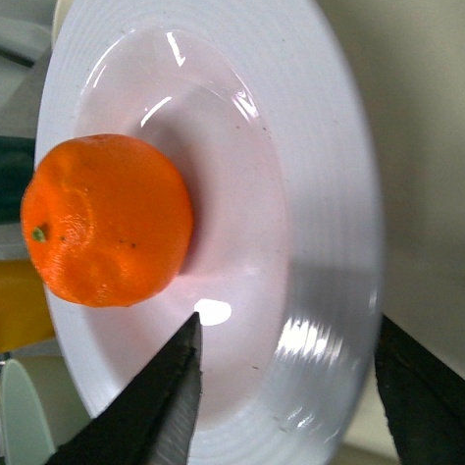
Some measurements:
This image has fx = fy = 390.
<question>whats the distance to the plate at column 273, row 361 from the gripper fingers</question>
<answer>About 23 millimeters</answer>
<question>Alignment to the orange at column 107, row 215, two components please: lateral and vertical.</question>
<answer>Left by 59 millimeters, then up by 5 millimeters</answer>
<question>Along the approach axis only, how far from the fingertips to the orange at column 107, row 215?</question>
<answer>About 50 millimeters</answer>
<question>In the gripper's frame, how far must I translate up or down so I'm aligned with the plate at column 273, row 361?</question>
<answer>Down by 22 millimeters</answer>
